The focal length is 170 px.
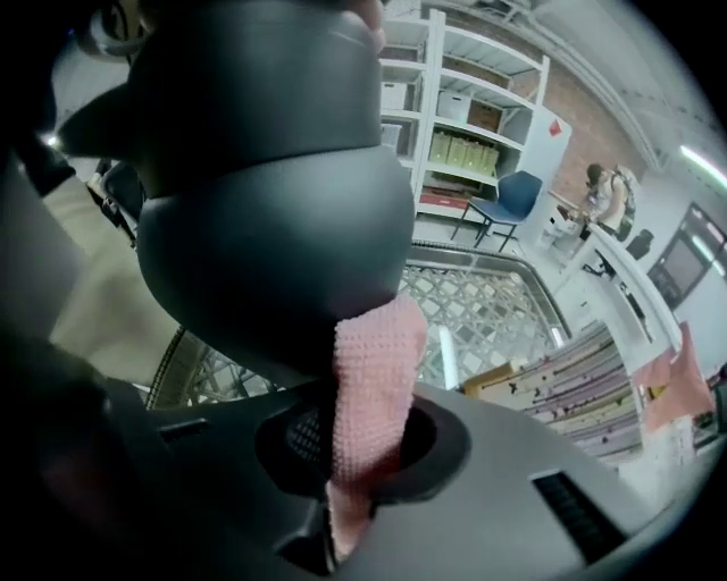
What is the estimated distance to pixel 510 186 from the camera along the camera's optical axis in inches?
42.92

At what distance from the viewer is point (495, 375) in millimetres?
127

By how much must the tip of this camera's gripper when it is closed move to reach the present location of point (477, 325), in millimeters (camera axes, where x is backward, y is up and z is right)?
(-112, 3, 164)

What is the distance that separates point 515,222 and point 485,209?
268 millimetres

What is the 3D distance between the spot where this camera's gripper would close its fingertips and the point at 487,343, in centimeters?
19.6

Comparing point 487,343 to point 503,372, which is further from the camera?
point 487,343

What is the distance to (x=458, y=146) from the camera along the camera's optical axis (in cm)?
126.3

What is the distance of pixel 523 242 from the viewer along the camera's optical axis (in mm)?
1723

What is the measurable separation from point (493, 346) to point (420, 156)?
1.612 metres

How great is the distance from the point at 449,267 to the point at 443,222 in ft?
5.810

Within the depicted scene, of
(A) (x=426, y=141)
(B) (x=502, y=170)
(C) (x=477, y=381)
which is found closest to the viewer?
(C) (x=477, y=381)

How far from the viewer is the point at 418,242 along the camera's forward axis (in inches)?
12.26

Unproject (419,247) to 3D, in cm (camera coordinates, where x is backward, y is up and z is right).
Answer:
(-30.7, 8.0, 9.7)

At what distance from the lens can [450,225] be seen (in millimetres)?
1740

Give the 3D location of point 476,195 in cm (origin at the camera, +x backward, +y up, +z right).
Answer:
(-177.5, 119.4, 136.1)

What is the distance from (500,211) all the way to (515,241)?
3.016ft

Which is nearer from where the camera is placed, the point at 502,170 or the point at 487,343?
the point at 487,343

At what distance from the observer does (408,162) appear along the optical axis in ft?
4.175

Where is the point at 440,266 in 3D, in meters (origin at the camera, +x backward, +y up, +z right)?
(-0.294, 0.044, 0.130)

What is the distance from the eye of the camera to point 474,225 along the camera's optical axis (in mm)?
1793

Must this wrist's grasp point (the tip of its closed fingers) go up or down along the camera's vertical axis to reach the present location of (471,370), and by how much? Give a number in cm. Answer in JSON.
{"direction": "down", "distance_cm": 4.4}

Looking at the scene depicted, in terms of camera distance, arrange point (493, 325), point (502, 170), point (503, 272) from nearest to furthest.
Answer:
1. point (493, 325)
2. point (503, 272)
3. point (502, 170)

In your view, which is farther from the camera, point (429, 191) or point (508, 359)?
point (429, 191)

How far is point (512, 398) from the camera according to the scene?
0.106 meters

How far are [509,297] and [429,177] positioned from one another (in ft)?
6.816

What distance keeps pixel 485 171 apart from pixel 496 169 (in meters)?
0.195
